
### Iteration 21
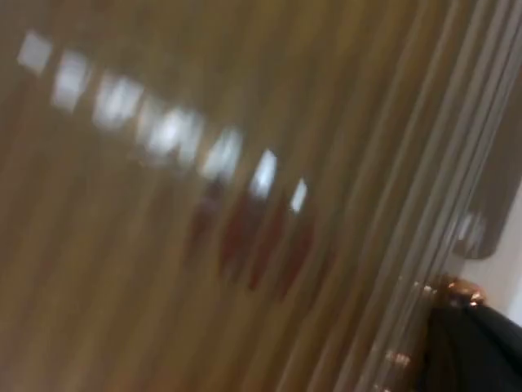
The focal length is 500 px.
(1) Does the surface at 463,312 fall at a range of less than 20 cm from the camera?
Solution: yes

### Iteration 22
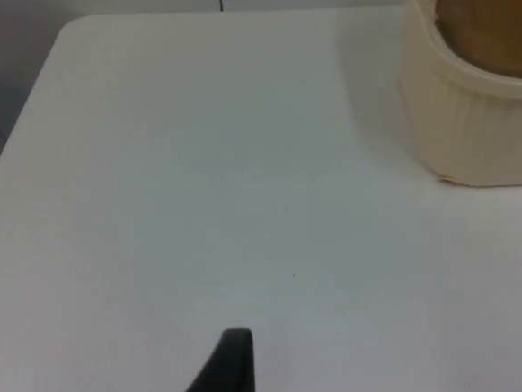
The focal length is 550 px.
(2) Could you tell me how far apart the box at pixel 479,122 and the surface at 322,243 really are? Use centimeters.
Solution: 16.4 cm
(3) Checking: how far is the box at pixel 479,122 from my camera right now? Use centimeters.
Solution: 45.9 cm
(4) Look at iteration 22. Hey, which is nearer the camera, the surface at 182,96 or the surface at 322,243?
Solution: the surface at 322,243
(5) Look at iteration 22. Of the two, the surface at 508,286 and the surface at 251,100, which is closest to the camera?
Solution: the surface at 508,286
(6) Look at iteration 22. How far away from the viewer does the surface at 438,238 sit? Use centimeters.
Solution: 48.2 cm
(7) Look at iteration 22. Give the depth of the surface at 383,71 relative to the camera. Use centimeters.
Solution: 65.4 cm
